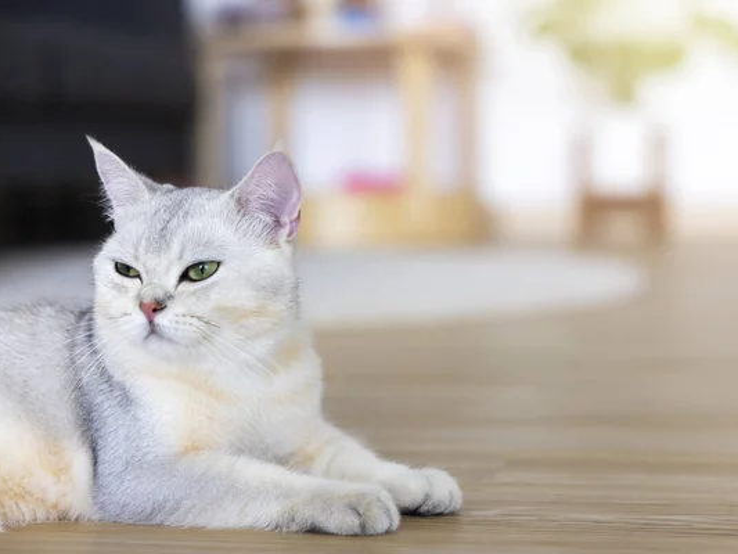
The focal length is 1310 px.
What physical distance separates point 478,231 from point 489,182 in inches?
11.1

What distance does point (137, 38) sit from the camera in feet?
15.9

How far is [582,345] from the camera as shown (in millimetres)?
2727

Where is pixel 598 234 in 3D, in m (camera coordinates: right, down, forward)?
(1.01, -0.19, 5.75)

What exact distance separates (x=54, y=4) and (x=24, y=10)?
236 mm

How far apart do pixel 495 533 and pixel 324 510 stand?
0.54 feet

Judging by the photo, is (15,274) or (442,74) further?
(442,74)

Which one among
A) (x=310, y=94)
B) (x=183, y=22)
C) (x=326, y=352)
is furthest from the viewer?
(x=310, y=94)

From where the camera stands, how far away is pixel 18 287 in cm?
349

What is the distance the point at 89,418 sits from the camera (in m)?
1.35

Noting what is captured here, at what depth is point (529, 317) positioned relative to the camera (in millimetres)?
3237

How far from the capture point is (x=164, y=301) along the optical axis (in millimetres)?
1280

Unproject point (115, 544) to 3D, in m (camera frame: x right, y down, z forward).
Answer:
(-0.23, 0.25, 1.21)

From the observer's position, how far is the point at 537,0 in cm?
593

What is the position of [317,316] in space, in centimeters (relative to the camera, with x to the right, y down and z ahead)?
(-12, 10, 318)

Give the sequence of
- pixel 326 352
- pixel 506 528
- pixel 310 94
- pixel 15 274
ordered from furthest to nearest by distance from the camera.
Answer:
pixel 310 94 → pixel 15 274 → pixel 326 352 → pixel 506 528

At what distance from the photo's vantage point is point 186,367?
4.31ft

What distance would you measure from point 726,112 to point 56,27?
3068 millimetres

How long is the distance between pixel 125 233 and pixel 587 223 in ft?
15.0

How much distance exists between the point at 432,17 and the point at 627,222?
1.25 meters

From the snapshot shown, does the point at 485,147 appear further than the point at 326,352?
Yes

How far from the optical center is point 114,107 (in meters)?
4.61

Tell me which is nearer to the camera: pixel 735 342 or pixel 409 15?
pixel 735 342
